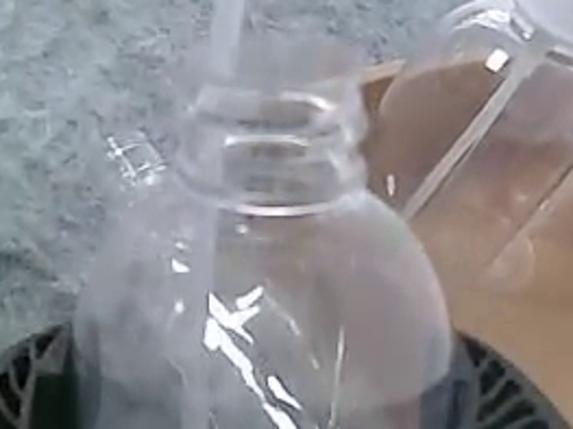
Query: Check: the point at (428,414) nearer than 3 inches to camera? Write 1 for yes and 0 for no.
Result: 0
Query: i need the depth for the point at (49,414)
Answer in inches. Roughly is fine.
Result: About 5 inches.
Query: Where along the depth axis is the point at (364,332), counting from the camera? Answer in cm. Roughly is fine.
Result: About 12 centimetres.
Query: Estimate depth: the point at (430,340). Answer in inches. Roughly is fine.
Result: About 5 inches.
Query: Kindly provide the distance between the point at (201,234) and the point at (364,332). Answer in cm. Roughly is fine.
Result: About 2 centimetres.
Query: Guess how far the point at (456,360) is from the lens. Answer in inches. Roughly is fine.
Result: About 5 inches.
